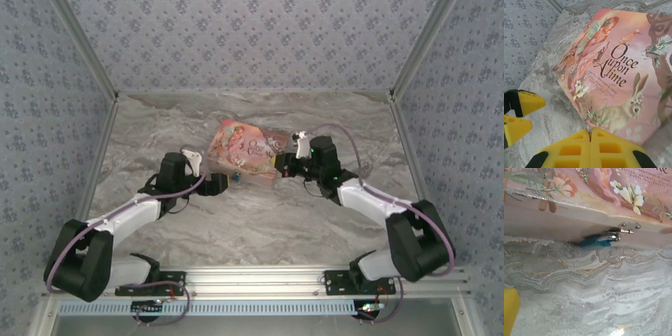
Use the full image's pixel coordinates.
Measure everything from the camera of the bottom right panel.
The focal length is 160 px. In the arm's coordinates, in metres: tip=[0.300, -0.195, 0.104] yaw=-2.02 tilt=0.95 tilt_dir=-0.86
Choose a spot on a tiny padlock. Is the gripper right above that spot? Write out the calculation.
Tiny padlock: pixel (596, 242)
Where the gripper would land: (553, 300)
Gap right in the image ≈ 0.029 m
Gap up in the image ≈ 0.056 m
Image right, in the arm's axes = (cos(yaw), sin(yaw)) = (cos(-2.02), sin(-2.02)) = (-0.434, -0.901)
Image up, in the arm's axes = (-sin(yaw), cos(yaw)) = (0.901, -0.434)
Move = gap right × image right + gap up × image up = 0.029 × (-0.434, -0.901) + 0.056 × (0.901, -0.434) = (0.038, -0.050) m
Goal = tip + move = (0.300, -0.195) + (0.038, -0.050) = (0.338, -0.245) m
Distance to move = √(0.038² + (-0.050)²) = 0.063 m
Lined up (within 0.02 m)? 0.063 ≥ 0.02, so no
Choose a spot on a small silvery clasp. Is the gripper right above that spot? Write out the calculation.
Small silvery clasp: pixel (626, 228)
Where the gripper would land: (553, 300)
Gap right in the image ≈ 0.041 m
Gap up in the image ≈ 0.060 m
Image right, in the arm's axes = (cos(yaw), sin(yaw)) = (cos(-2.02), sin(-2.02)) = (-0.434, -0.901)
Image up, in the arm's axes = (-sin(yaw), cos(yaw)) = (0.901, -0.434)
Move = gap right × image right + gap up × image up = 0.041 × (-0.434, -0.901) + 0.060 × (0.901, -0.434) = (0.036, -0.063) m
Goal = tip + move = (0.300, -0.195) + (0.036, -0.063) = (0.336, -0.258) m
Distance to move = √(0.036² + (-0.063)²) = 0.073 m
Lined up (within 0.02 m)? 0.073 ≥ 0.02, so no
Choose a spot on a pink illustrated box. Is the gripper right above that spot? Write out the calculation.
Pink illustrated box: pixel (582, 178)
Where the gripper would land: (553, 300)
Gap right in the image ≈ -0.010 m (as if seen from straight overhead; perspective puts the point's pixel right of the landing spot)
Gap up in the image ≈ 0.083 m
Image right, in the arm's axes = (cos(yaw), sin(yaw)) = (cos(-2.02), sin(-2.02)) = (-0.434, -0.901)
Image up, in the arm's axes = (-sin(yaw), cos(yaw)) = (0.901, -0.434)
Move = gap right × image right + gap up × image up = -0.010 × (-0.434, -0.901) + 0.083 × (0.901, -0.434) = (0.079, -0.027) m
Goal = tip + move = (0.300, -0.195) + (0.079, -0.027) = (0.379, -0.222) m
Distance to move = √(0.079² + (-0.027)²) = 0.083 m
Lined up (within 0.02 m)? 0.083 ≥ 0.02, so no
